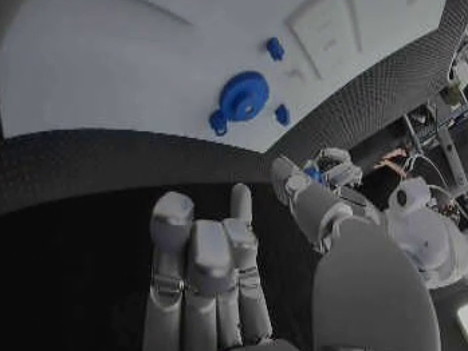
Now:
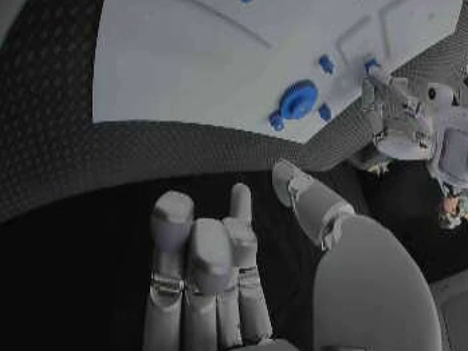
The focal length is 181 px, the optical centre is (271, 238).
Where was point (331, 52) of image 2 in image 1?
[283, 35]
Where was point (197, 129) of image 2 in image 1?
[120, 136]
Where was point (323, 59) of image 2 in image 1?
[272, 43]
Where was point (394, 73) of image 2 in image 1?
[367, 72]
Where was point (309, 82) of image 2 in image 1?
[255, 73]
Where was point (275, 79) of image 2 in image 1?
[208, 69]
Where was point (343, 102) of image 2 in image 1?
[305, 102]
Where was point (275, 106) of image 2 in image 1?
[215, 104]
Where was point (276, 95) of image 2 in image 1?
[215, 91]
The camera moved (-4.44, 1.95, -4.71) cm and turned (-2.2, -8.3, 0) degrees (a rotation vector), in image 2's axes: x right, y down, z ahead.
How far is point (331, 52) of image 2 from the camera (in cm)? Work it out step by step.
Same point in image 1: (283, 35)
Lens distortion: too large to triangulate
Estimated depth ≈ 17.2 cm
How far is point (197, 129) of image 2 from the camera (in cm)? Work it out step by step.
Same point in image 1: (120, 136)
Lens distortion: too large to triangulate
Estimated depth ≈ 20.7 cm
